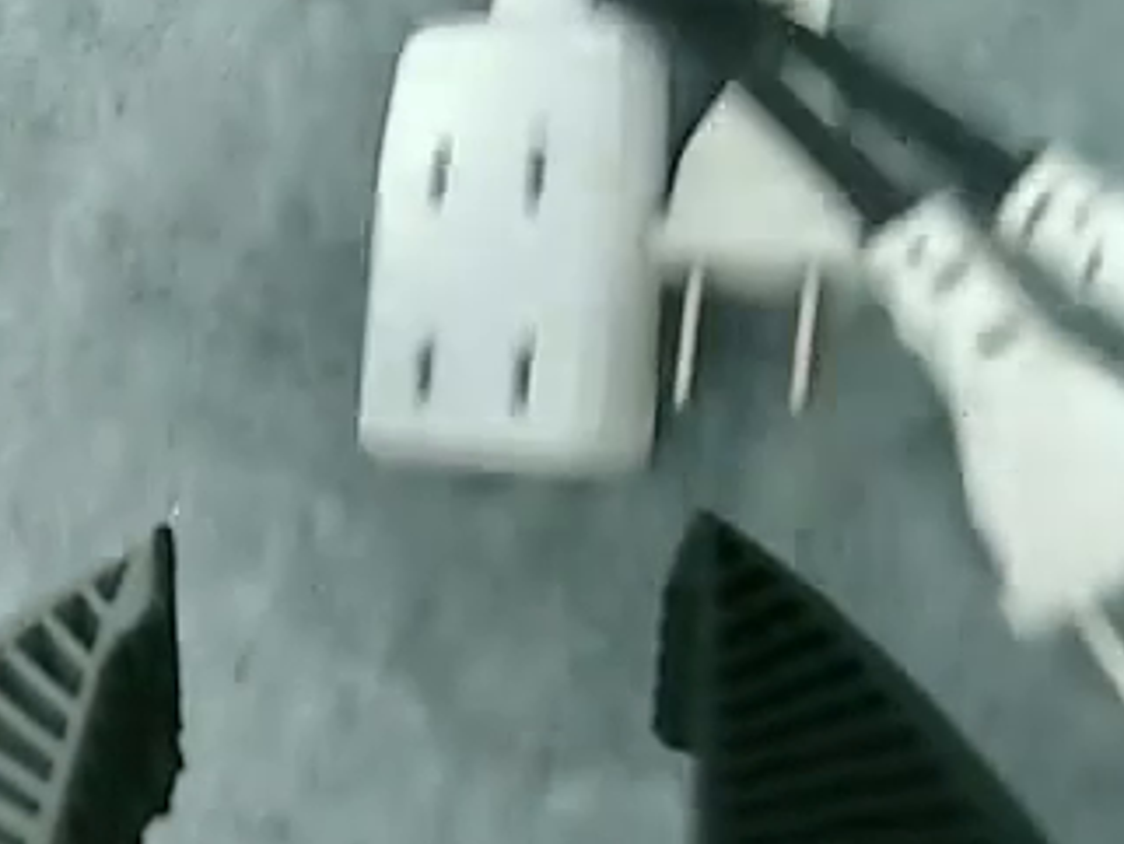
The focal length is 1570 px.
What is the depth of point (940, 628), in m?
0.171
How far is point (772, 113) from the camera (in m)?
0.180
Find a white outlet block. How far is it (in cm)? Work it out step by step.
Position in the image: (523, 162)
Edges: (374, 210), (651, 220)
Span in the image = √((651 − 374)² + (220 − 210)²) = 277 px
Actual span ≈ 3.3 cm
Depth = focal length × actual span ÷ span in the image = 1570 × 3.3 ÷ 277 = 18.7 cm
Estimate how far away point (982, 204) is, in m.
0.172
